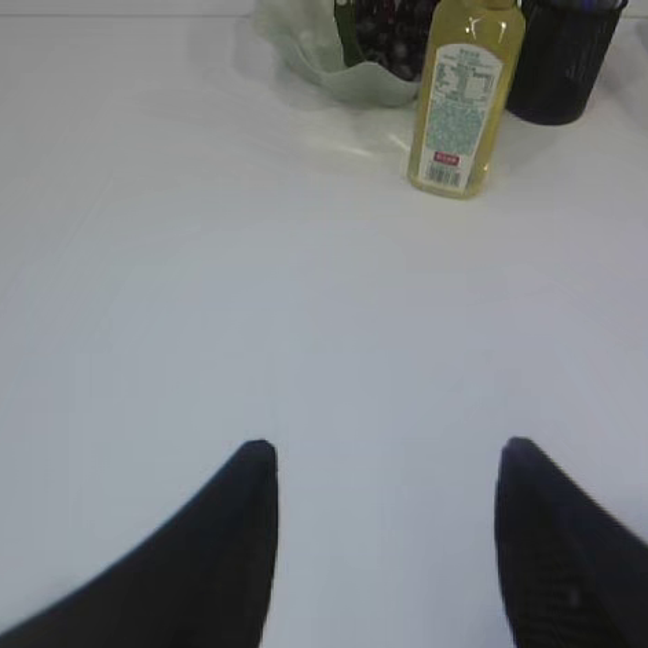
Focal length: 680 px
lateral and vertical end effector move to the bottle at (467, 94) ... 0.056 meters to the right, 0.043 meters up.
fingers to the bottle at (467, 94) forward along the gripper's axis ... 0.375 meters.
